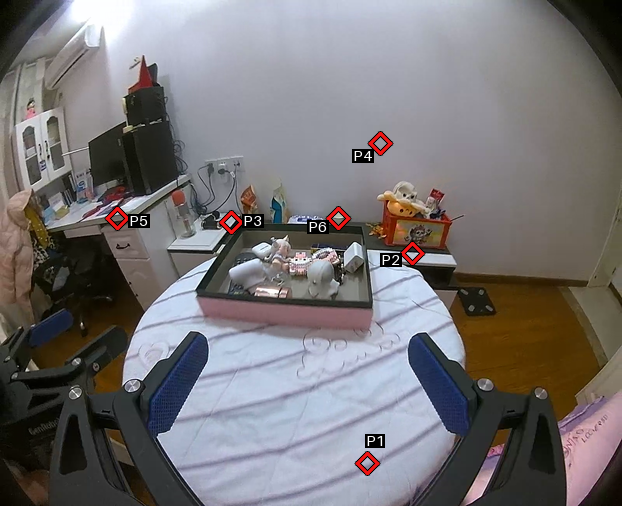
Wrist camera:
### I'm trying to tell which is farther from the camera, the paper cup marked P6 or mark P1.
The paper cup marked P6.

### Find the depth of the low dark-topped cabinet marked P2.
107.6 cm.

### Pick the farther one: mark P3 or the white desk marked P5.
Mark P3.

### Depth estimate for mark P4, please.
106.4 cm.

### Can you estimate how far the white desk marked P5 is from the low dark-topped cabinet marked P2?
143.7 cm.

